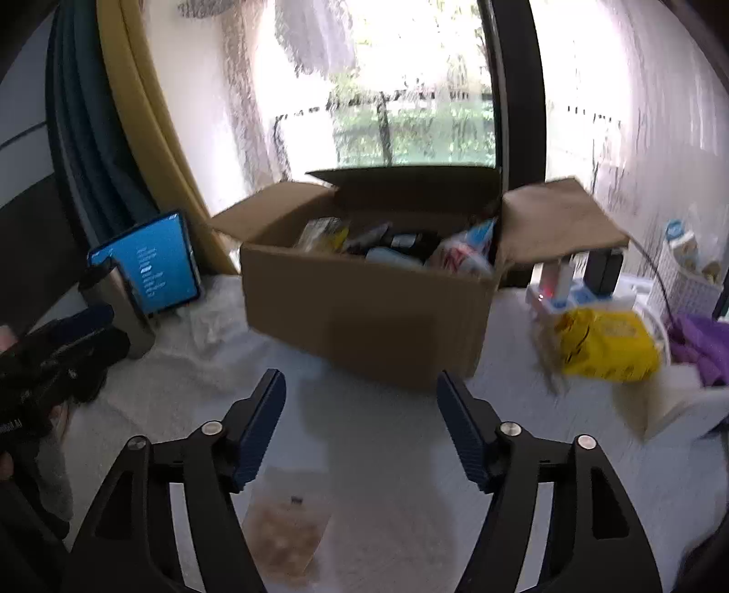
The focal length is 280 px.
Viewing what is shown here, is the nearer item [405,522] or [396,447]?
[405,522]

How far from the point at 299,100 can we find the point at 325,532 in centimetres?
202.2

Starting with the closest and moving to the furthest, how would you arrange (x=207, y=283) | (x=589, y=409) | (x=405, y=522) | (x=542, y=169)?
(x=405, y=522) → (x=589, y=409) → (x=542, y=169) → (x=207, y=283)

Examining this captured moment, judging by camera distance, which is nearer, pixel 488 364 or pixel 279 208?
pixel 488 364

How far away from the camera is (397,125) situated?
1.52 meters

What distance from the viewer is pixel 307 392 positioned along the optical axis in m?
0.28

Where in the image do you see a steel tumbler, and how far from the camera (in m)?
[121,306], 0.308 m

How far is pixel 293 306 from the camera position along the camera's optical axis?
286 mm

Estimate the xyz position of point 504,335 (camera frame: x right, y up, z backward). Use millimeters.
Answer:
(175, -45, -309)

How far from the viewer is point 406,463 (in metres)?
0.21

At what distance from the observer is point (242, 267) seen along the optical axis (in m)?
0.31

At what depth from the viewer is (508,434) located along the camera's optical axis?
0.229ft

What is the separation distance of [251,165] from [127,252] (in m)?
1.51

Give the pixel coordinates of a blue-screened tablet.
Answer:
[151,265]

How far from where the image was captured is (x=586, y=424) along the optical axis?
7.34 inches

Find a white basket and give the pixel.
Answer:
[684, 274]

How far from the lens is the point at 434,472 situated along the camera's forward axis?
0.648 feet

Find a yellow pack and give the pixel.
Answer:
[606, 342]

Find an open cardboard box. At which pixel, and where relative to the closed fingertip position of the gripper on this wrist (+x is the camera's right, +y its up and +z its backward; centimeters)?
[365, 315], offset (0.3, 2.2, -11.7)

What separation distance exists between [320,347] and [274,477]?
0.463 feet

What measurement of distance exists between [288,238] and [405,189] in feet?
0.59

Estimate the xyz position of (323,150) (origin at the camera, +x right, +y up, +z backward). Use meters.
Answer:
(-0.251, 1.001, -1.705)
